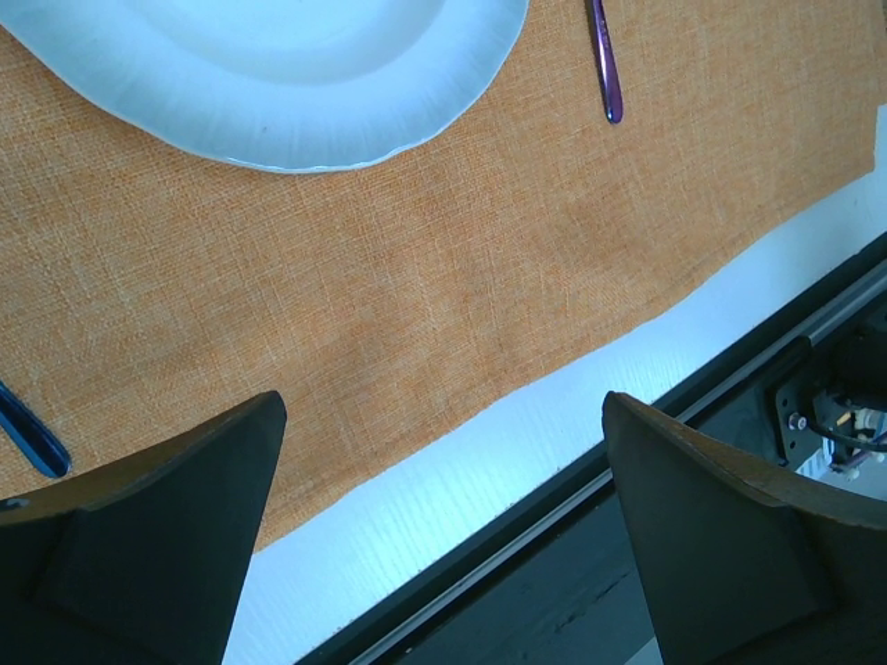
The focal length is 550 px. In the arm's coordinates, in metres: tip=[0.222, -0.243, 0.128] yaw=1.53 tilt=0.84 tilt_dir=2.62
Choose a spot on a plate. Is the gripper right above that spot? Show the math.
Plate: pixel (287, 86)
Where the gripper would land: (333, 344)
Gap right in the picture: about -0.021 m
Gap up in the picture: about 0.101 m
Picture right, in the arm's axes = (cos(yaw), sin(yaw)) = (cos(1.53), sin(1.53)) = (0.041, 0.999)
Picture up, in the arm's axes = (-sin(yaw), cos(yaw)) = (-0.999, 0.041)
Move = gap right * picture right + gap up * picture up = -0.021 * (0.041, 0.999) + 0.101 * (-0.999, 0.041) = (-0.102, -0.017) m
Goal = tip + move = (0.222, -0.243) + (-0.102, -0.017) = (0.120, -0.260) m
Distance to move = sqrt((-0.102)^2 + (-0.017)^2) = 0.103 m
Lined up (within 0.02 m)? 0.103 >= 0.02, so no
